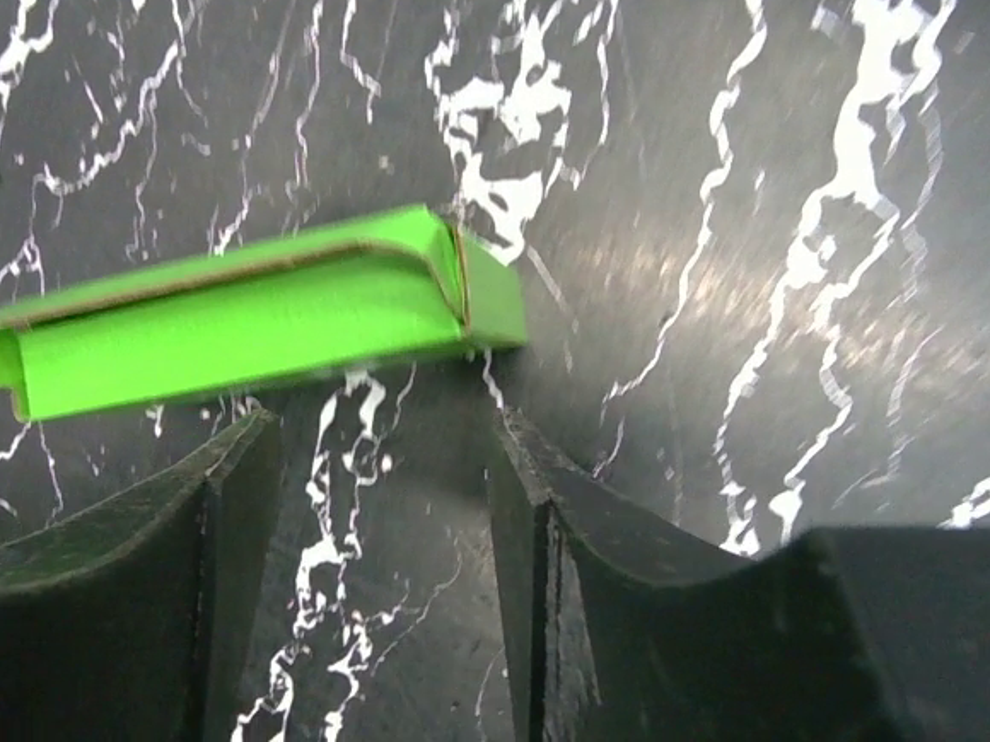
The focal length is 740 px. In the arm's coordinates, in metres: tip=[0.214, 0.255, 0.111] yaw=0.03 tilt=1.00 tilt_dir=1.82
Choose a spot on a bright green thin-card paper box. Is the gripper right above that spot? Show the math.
Bright green thin-card paper box: at (372, 290)
Where the gripper would land: (488, 419)
Offset right in the picture ≈ -0.006 m
Offset up in the picture ≈ 0.030 m
Picture right, in the arm's axes = (cos(yaw), sin(yaw)) = (cos(0.03), sin(0.03)) = (1.000, 0.030)
Picture up, in the arm's axes = (-sin(yaw), cos(yaw)) = (-0.030, 1.000)
Move = offset right × picture right + offset up × picture up = -0.006 × (1.000, 0.030) + 0.030 × (-0.030, 1.000) = (-0.007, 0.030) m
New position = tip + move = (0.214, 0.255) + (-0.007, 0.030) = (0.207, 0.285) m
Length of the move = √((-0.007)² + 0.030²) = 0.031 m
Lined up (within 0.02 m)? 0.031 ≥ 0.02, so no
